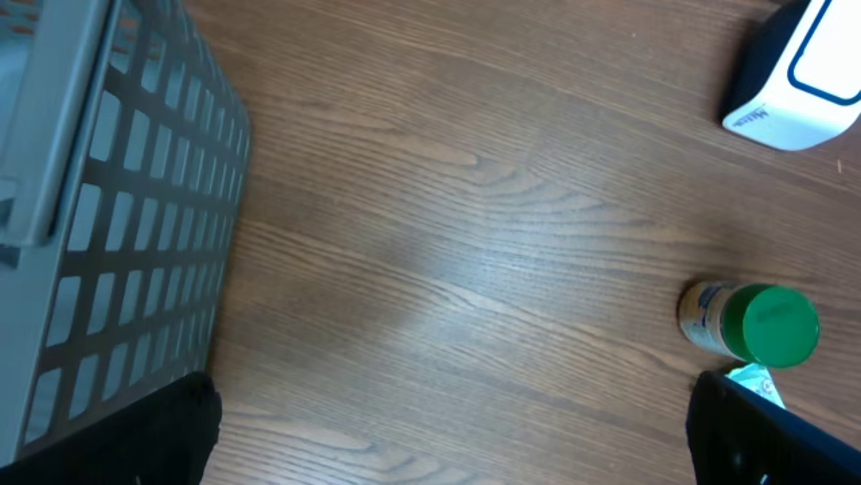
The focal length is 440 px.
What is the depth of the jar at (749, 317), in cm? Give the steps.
True span ~ 6.4 cm
Opposite edges: (741, 360), (756, 284)
Span in the image = sqrt((756 - 741)**2 + (360 - 284)**2) = 77 px
Depth = focal length * true span / span in the image = 440 * 6.4 / 77 = 36.6 cm
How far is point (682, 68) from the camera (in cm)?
43.4
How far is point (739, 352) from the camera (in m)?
0.35
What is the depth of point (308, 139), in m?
0.40
